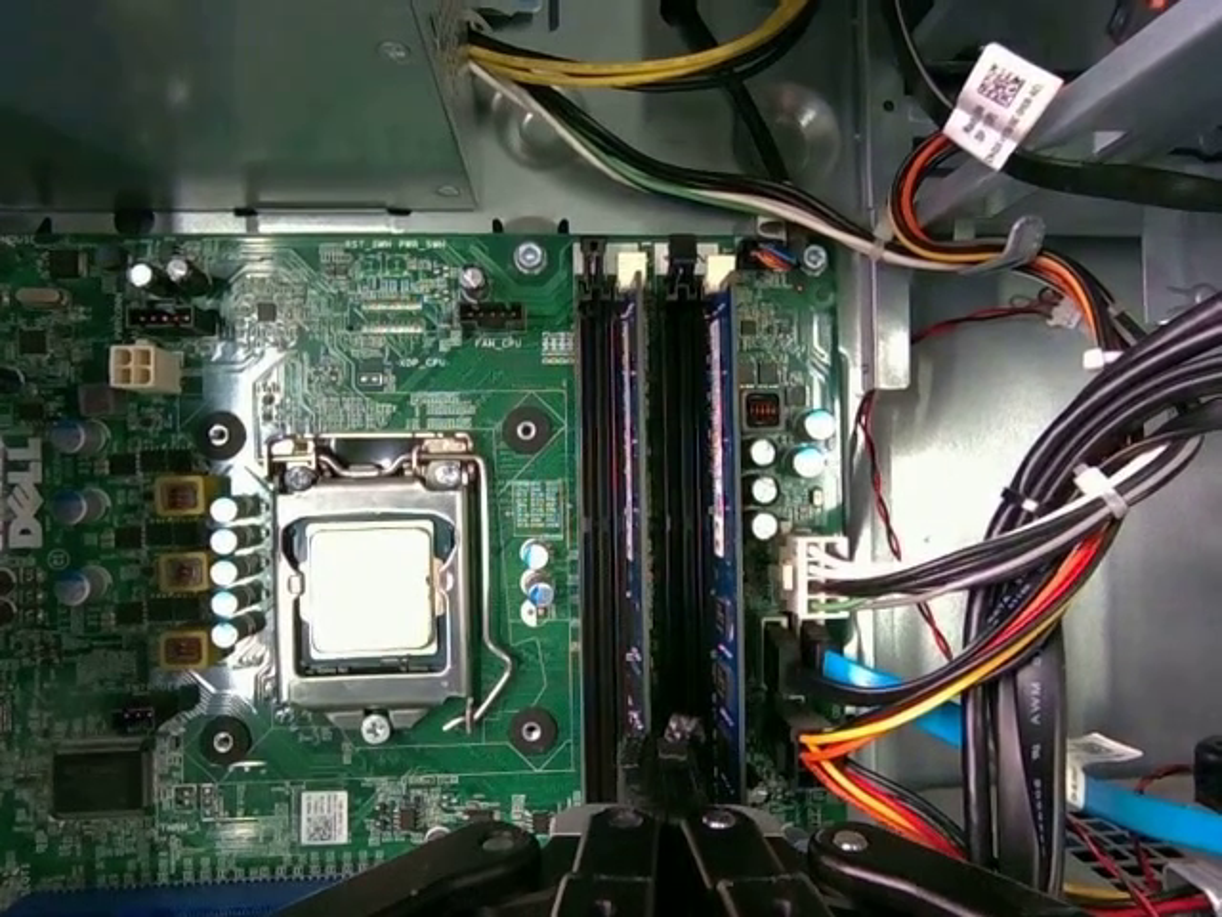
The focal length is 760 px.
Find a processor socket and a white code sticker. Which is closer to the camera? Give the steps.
Processor socket: at (371, 595), depth ~ 18.2 cm
White code sticker: at (1007, 90), depth ~ 12.3 cm
Compare the depths: 12.3 < 18.2
Closer: white code sticker
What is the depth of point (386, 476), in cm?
18.4
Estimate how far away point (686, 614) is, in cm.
18.7
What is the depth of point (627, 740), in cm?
18.0
